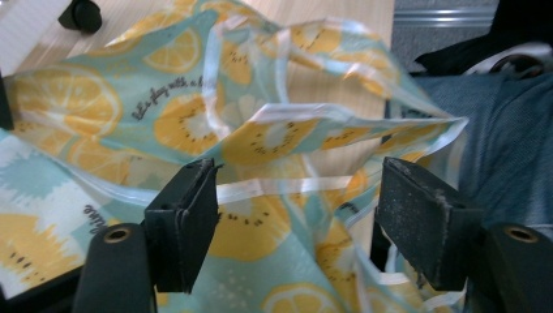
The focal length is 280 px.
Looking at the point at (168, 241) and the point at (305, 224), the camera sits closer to the point at (168, 241).
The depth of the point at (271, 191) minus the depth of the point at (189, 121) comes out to -3cm.
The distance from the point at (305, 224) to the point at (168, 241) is 11cm.
